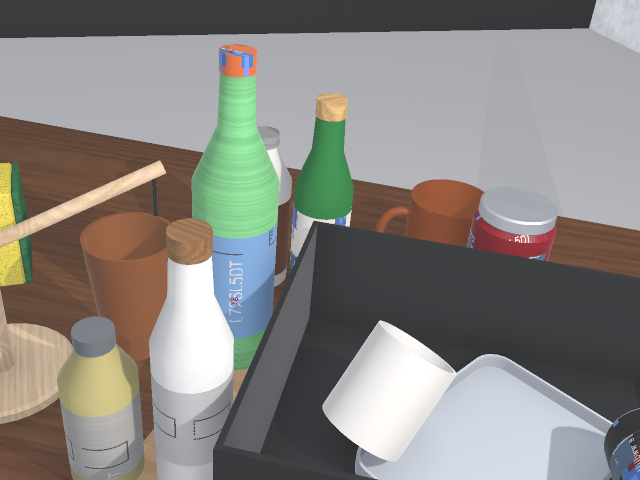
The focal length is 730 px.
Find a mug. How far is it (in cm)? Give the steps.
Pixel: (387, 392)
Endpoints: (348, 366), (426, 418)
Apparent span = √((426 − 348)² + (418 − 366)²) = 94 px
Physical span ≈ 7.4 cm
Distance = focal length × physical span ÷ apparent span = 730 × 7.4 ÷ 94 = 57.5 cm
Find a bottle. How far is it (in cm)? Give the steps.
Pixel: (101, 405)
Endpoints: (60, 402), (139, 396)
Apparent span = √((139 − 60)² + (402 − 396)²) = 79 px
Physical span ≈ 5.6 cm
Distance = focal length × physical span ÷ apparent span = 730 × 5.6 ÷ 79 = 51.7 cm
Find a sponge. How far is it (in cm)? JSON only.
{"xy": [9, 216], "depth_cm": 63.6}
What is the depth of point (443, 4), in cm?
418.6
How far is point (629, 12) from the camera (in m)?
4.236
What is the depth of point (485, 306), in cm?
71.6
